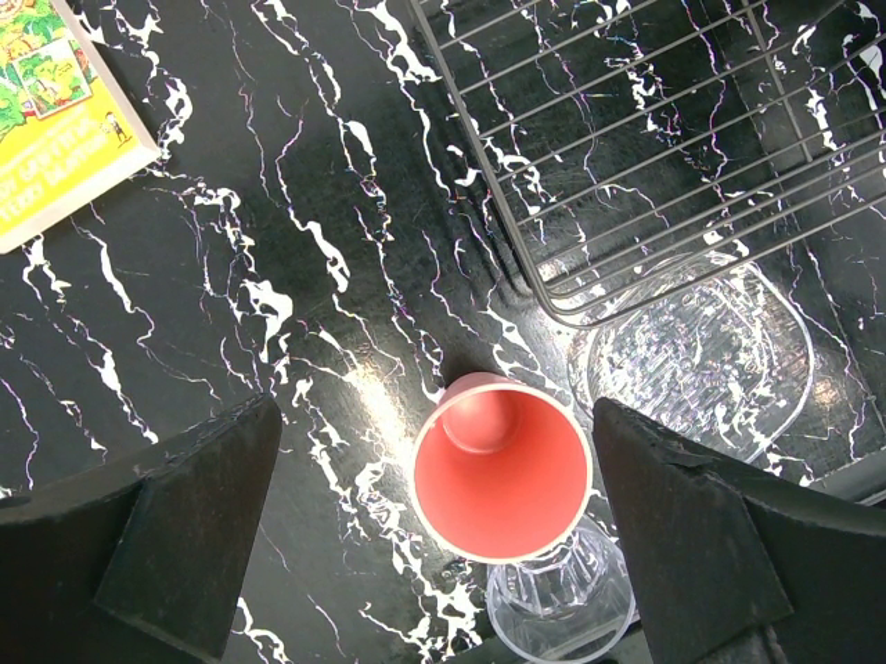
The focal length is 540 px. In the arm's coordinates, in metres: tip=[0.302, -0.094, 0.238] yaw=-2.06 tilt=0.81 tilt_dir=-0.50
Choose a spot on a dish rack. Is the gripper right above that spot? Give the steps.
Dish rack: pixel (651, 134)
Spot straight below the gripper: (439, 346)
Gap right in the image ≈ 0.143 m
Gap up in the image ≈ 0.146 m
Image right, in the arm's axes = (cos(yaw), sin(yaw)) = (cos(-2.06), sin(-2.06)) = (-0.470, -0.883)
Image up, in the arm's axes = (-sin(yaw), cos(yaw)) = (0.883, -0.470)
Move = gap right · image right + gap up · image up = 0.143 · (-0.470, -0.883) + 0.146 · (0.883, -0.470) = (0.062, -0.195) m
New position = tip + move = (0.302, -0.094) + (0.062, -0.195) = (0.364, -0.289) m
Distance to move = √(0.062² + (-0.195)²) = 0.205 m
Lined up (within 0.02 m)? 0.205 ≥ 0.02, so no
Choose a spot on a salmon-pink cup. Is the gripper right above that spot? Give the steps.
Salmon-pink cup: pixel (500, 487)
Spot straight below the gripper: (439, 346)
Gap right in the image ≈ 0.038 m
Gap up in the image ≈ -0.082 m
Image right, in the arm's axes = (cos(yaw), sin(yaw)) = (cos(-2.06), sin(-2.06)) = (-0.470, -0.883)
Image up, in the arm's axes = (-sin(yaw), cos(yaw)) = (0.883, -0.470)
Move = gap right · image right + gap up · image up = 0.038 · (-0.470, -0.883) + (-0.082) · (0.883, -0.470) = (-0.090, 0.005) m
New position = tip + move = (0.302, -0.094) + (-0.090, 0.005) = (0.212, -0.089) m
Distance to move = √((-0.090)² + 0.005²) = 0.090 m
Lined up (within 0.02 m)? 0.090 ≥ 0.02, so no
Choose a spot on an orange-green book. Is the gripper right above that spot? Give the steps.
Orange-green book: pixel (75, 139)
Spot straight below the gripper: (439, 346)
Gap right in the image ≈ -0.234 m
Gap up in the image ≈ 0.133 m
Image right, in the arm's axes = (cos(yaw), sin(yaw)) = (cos(-2.06), sin(-2.06)) = (-0.470, -0.883)
Image up, in the arm's axes = (-sin(yaw), cos(yaw)) = (0.883, -0.470)
Move = gap right · image right + gap up · image up = -0.234 · (-0.470, -0.883) + 0.133 · (0.883, -0.470) = (0.227, 0.144) m
New position = tip + move = (0.302, -0.094) + (0.227, 0.144) = (0.529, 0.050) m
Distance to move = √(0.227² + 0.144²) = 0.269 m
Lined up (within 0.02 m)? 0.269 ≥ 0.02, so no
